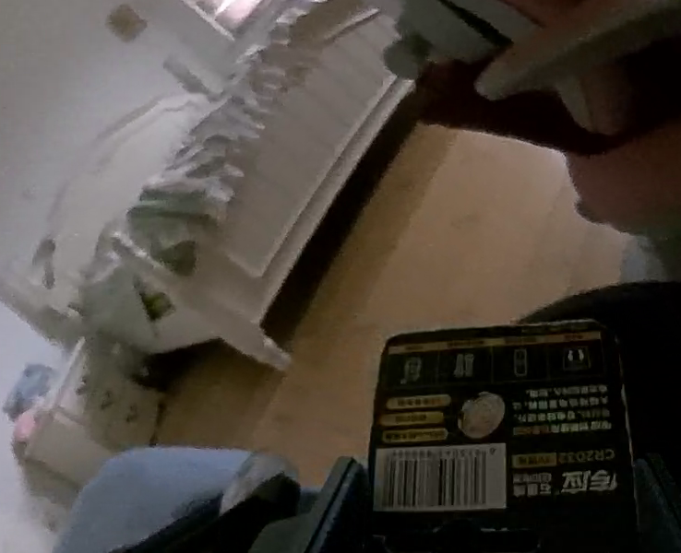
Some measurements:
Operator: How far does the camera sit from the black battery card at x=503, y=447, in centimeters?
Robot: The black battery card at x=503, y=447 sits about 11.4 centimeters away.
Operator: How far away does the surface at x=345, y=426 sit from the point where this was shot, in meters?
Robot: It's roughly 1.372 meters from the lens.
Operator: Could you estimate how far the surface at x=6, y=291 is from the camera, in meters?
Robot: The surface at x=6, y=291 sits about 3.226 meters away.
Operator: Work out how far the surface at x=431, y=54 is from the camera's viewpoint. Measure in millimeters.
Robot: It's 583 millimeters away.
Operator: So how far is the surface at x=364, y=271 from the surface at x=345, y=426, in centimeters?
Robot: The distance is about 59.8 centimeters.
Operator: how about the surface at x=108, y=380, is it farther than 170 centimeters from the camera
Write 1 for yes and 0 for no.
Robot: 1
